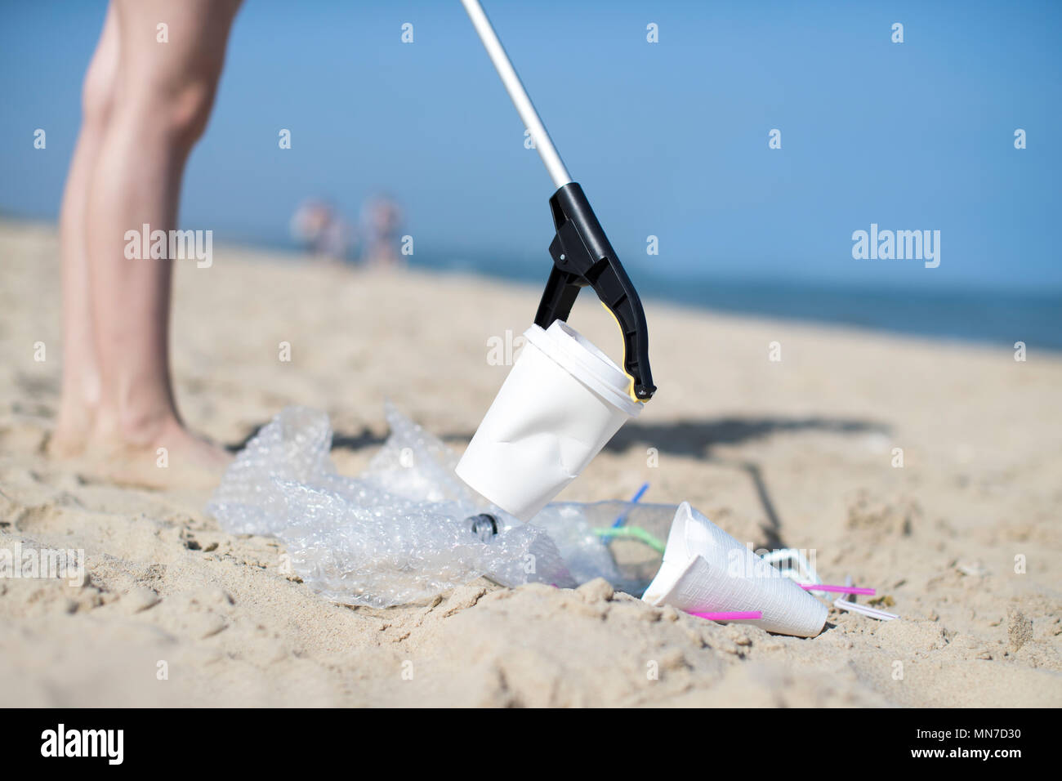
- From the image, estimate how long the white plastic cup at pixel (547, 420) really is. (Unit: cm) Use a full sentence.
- Judging from the image, the white plastic cup at pixel (547, 420) is about 10.5 cm long.
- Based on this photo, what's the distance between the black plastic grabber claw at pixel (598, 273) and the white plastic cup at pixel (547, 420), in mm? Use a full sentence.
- The straight-line distance between the black plastic grabber claw at pixel (598, 273) and the white plastic cup at pixel (547, 420) is 91 mm.
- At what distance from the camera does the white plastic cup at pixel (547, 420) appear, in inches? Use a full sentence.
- The white plastic cup at pixel (547, 420) appears at a camera distance of 22.3 in.
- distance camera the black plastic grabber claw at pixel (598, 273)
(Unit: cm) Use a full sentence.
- Relative to the camera, the black plastic grabber claw at pixel (598, 273) sits at a depth of 57.9 cm.
